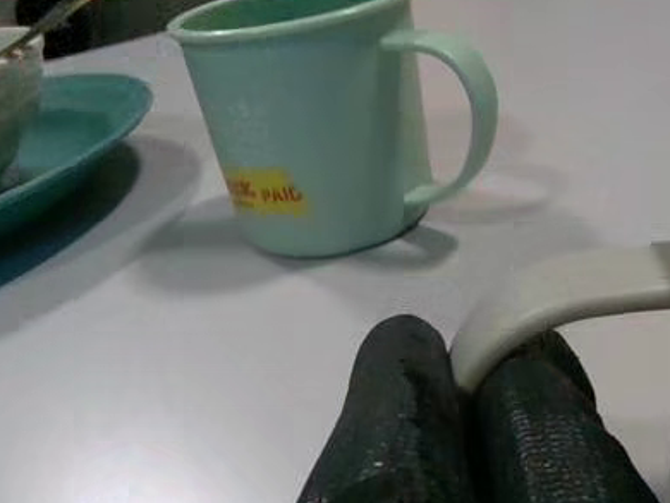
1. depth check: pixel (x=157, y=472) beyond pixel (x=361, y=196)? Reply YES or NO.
NO
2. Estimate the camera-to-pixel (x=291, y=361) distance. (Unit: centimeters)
19 cm
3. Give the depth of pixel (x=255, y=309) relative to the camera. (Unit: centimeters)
21 cm
